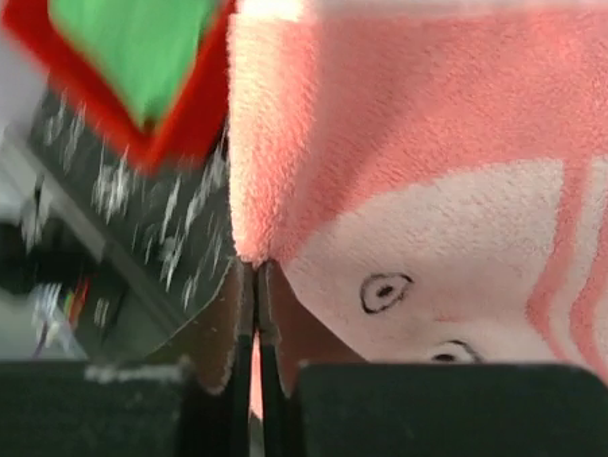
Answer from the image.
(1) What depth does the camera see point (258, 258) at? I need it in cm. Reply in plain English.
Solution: Point (258, 258) sits 14 cm from the camera.
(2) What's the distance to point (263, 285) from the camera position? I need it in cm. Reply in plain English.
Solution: Point (263, 285) has a depth from the camera of 12 cm.
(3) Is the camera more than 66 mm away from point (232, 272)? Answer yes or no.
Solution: yes
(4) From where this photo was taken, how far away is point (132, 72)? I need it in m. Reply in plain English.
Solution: Along the camera's viewing axis, point (132, 72) is 0.53 m out.
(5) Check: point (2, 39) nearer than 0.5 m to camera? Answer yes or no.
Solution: no
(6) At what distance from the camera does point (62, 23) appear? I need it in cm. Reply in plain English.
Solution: The distance between the lens and point (62, 23) is 61 cm.
